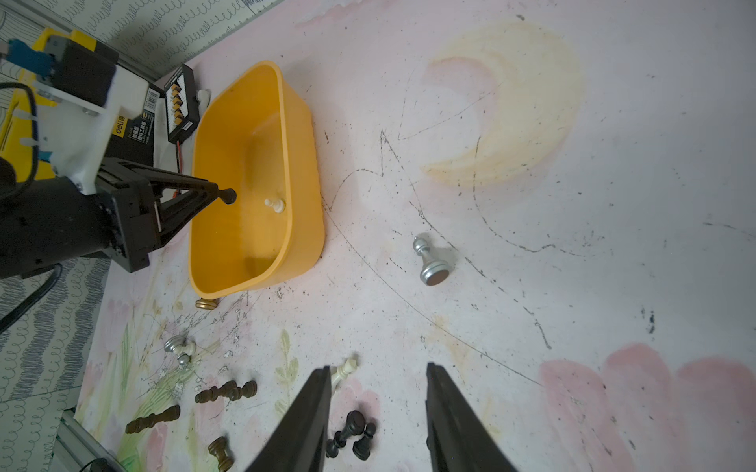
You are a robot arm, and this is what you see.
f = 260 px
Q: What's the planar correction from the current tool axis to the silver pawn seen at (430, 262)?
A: 44 mm to the right; 29 mm down
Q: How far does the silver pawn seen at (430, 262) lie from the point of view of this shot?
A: around 214 mm
